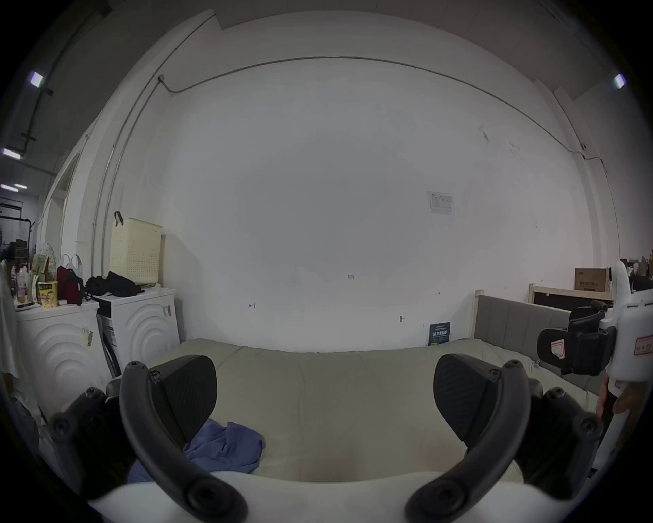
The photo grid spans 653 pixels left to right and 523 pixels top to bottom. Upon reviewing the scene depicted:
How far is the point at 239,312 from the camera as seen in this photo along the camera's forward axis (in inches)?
47.12

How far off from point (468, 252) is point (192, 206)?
6.902ft

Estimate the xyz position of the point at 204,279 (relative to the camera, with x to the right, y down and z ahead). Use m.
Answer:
(-0.877, 0.122, 1.216)

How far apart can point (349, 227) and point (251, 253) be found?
0.654 metres

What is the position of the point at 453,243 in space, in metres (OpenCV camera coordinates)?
(0.893, -0.132, 1.174)

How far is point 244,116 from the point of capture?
1239 millimetres

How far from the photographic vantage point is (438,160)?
119.1 centimetres

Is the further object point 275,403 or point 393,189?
point 393,189

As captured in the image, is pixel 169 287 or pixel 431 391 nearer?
pixel 431 391

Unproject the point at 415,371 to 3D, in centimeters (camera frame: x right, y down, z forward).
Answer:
(43.4, 53.9, 79.0)

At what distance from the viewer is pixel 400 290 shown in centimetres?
117.7

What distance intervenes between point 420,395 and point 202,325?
1.434 m

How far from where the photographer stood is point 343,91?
1.228 m

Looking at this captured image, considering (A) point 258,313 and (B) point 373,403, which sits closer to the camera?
(B) point 373,403

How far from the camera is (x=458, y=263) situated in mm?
1168

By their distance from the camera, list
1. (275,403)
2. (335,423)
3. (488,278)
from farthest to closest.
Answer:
(488,278)
(275,403)
(335,423)

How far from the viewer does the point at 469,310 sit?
1149mm

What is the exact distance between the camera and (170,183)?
1.250m

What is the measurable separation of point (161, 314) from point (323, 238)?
1195mm

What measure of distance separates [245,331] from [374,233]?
1.076 meters

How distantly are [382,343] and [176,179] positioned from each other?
208.9cm

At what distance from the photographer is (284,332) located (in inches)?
46.46

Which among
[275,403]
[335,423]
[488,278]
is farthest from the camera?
[488,278]
